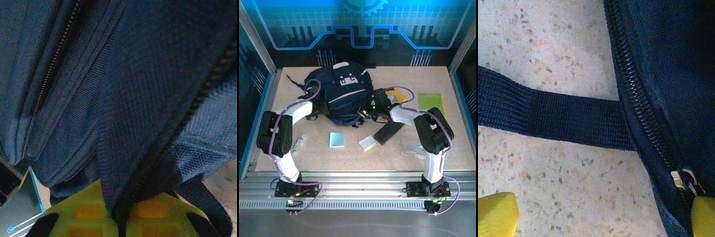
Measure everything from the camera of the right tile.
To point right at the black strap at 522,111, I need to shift 1.7 inches left and 0.8 inches up.
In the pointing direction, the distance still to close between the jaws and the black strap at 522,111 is 1.7 inches.
